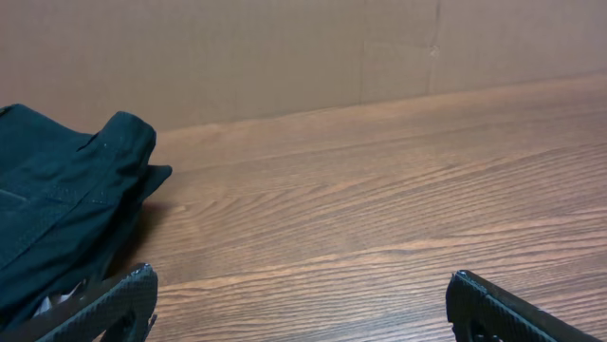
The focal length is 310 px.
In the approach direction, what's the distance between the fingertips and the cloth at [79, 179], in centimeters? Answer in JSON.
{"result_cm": 15.8}
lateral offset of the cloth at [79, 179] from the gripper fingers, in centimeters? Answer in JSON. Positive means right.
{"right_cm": -19.1}
